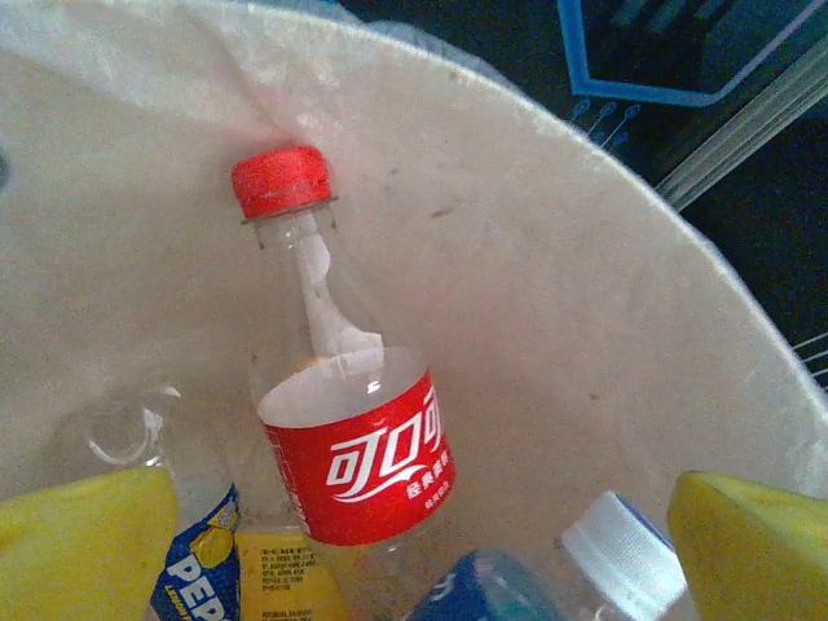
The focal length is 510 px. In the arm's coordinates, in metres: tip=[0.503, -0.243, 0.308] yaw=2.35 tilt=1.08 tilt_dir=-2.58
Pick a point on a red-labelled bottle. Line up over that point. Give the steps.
Red-labelled bottle: pixel (349, 439)
Where the gripper would land: (318, 551)
Error right in the picture ≈ 0.000 m
Error up in the picture ≈ 0.028 m
Picture right, in the arm's axes = (cos(yaw), sin(yaw)) = (cos(2.35), sin(2.35)) = (-0.703, 0.711)
Picture up, in the arm's axes = (-sin(yaw), cos(yaw)) = (-0.711, -0.703)
Move = error right * picture right + error up * picture up = 0.000 * (-0.703, 0.711) + 0.028 * (-0.711, -0.703) = (-0.020, -0.020) m
Goal = tip + move = (0.503, -0.243) + (-0.020, -0.020) = (0.483, -0.263) m
Length of the move = sqrt((-0.020)^2 + (-0.020)^2) = 0.028 m
Already lined up (within 0.02 m)? 0.028 >= 0.02, so no
